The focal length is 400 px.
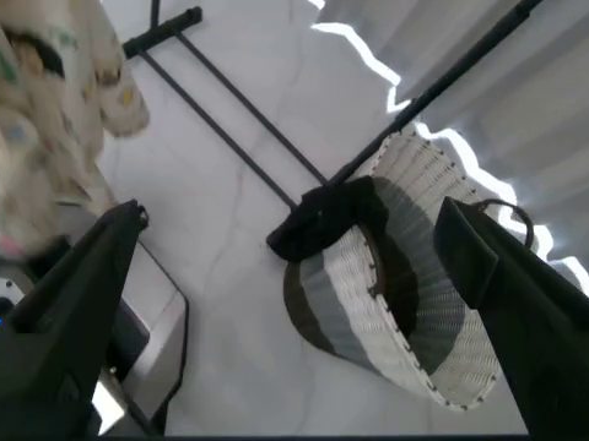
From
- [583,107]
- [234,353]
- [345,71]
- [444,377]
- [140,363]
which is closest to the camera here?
[140,363]

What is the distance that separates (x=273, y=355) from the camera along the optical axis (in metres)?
1.019

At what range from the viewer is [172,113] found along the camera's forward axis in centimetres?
114.8

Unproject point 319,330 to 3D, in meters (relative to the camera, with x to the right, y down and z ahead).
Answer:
(0.057, 0.258, 0.942)

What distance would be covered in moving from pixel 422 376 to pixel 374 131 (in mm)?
921

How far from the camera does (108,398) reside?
0.444 metres

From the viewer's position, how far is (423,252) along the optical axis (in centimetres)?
100.9

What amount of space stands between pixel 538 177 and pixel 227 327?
1.112 meters

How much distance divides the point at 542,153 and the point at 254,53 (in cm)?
98.1

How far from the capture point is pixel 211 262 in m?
1.043

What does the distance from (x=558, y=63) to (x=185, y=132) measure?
1049 mm

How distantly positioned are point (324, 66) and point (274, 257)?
28.90 inches

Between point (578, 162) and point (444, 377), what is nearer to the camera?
point (444, 377)

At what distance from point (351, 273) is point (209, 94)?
0.777 meters

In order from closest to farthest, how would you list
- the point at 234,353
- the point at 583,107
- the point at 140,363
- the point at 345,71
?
1. the point at 140,363
2. the point at 234,353
3. the point at 583,107
4. the point at 345,71

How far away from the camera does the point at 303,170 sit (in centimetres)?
124.7

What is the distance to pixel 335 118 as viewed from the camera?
1.360 meters

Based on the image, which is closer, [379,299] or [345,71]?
[379,299]

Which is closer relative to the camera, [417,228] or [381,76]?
[417,228]

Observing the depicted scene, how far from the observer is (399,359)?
708mm

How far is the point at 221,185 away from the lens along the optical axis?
1.131 m

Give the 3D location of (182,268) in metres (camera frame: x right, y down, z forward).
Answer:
(-0.292, 0.125, 1.005)

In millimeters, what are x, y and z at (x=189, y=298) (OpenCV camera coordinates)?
(-268, 198, 988)
